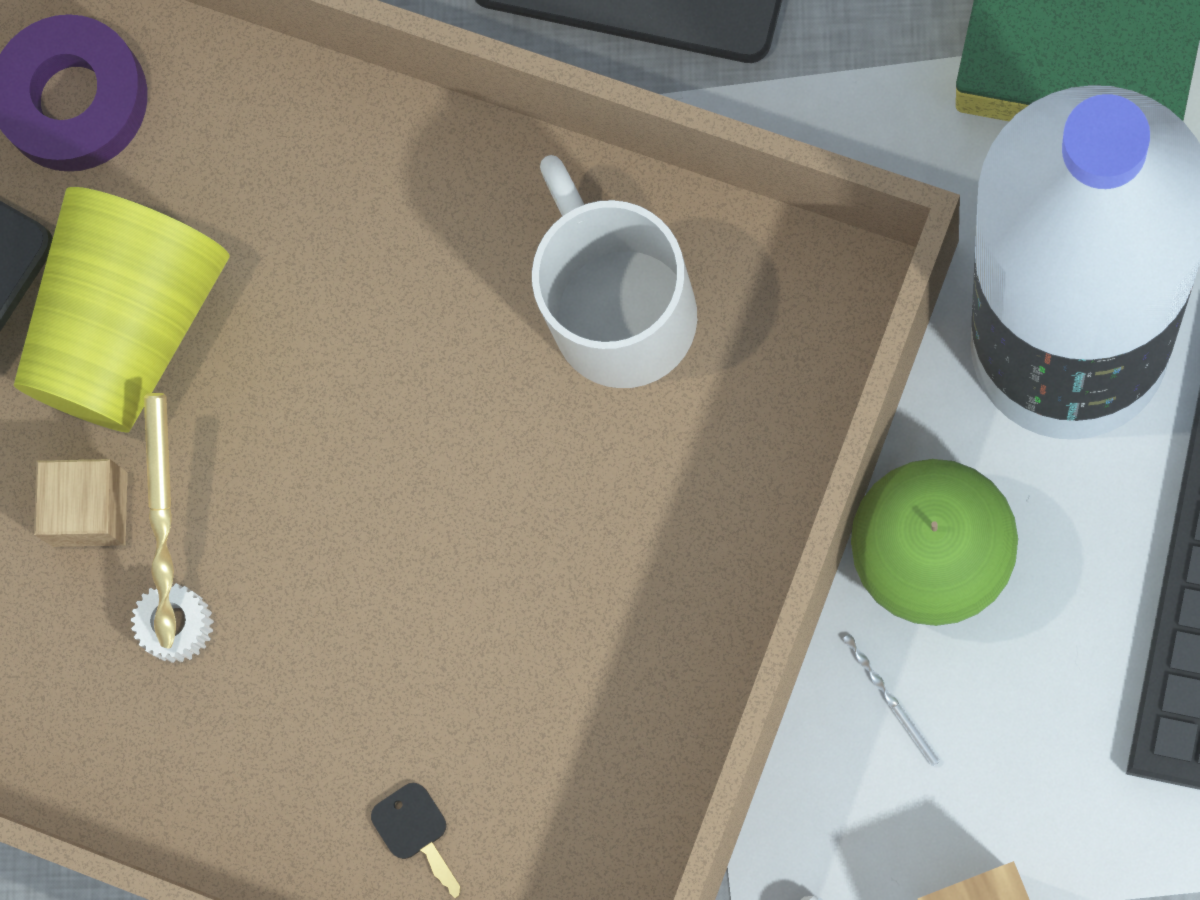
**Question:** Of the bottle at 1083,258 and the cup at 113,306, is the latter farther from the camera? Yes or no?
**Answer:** Yes

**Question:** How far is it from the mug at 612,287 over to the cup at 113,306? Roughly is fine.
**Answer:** Measured in 3D, the distance from the mug at 612,287 to the cup at 113,306 is 0.2 m.

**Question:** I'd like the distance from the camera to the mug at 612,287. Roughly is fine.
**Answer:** The mug at 612,287 has a depth from the camera of 1.4 m.

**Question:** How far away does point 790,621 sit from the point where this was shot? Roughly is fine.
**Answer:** Seen from the camera, point 790,621 lies at a depth of 1.3 m.

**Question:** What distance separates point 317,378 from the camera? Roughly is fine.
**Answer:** Point 317,378 is at a depth of 1.4 m.

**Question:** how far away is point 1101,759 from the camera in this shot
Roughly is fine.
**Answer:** Measured from the camera, point 1101,759 is 1.4 m away.

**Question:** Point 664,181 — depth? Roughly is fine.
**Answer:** From the viewpoint of this photo, point 664,181 is 1.4 m away.

